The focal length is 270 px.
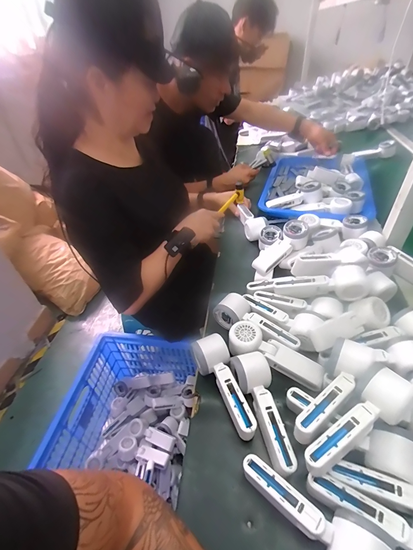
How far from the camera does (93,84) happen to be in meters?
0.491

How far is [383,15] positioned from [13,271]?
2440 mm

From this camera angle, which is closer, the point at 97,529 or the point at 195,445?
the point at 97,529

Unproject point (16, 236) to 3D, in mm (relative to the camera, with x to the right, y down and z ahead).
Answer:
(-911, -187, 1301)

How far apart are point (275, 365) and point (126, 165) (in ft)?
1.757

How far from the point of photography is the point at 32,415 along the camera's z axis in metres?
1.187

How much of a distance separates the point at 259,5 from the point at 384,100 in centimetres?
85.0

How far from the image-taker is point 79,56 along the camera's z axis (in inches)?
23.00

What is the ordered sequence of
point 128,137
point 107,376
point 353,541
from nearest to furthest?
point 353,541 < point 128,137 < point 107,376

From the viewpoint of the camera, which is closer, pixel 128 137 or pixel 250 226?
pixel 128 137

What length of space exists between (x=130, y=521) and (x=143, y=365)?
81.5 cm

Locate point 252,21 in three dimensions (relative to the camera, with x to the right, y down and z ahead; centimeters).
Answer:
(23.9, -131.0, 139.7)

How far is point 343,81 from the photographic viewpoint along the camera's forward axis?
5.826 feet

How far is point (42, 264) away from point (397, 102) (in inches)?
84.08

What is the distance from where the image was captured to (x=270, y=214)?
839 mm

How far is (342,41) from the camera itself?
5.755 ft

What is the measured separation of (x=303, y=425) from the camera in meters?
0.332

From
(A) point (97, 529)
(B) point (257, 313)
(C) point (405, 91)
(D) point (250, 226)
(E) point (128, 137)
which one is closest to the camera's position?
(A) point (97, 529)

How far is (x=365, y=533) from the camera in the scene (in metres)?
0.286

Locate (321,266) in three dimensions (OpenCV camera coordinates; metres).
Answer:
(0.230, -0.017, 0.543)

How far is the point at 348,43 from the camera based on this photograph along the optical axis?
174.5 cm

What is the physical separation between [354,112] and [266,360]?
1599mm

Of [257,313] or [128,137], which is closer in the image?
[257,313]
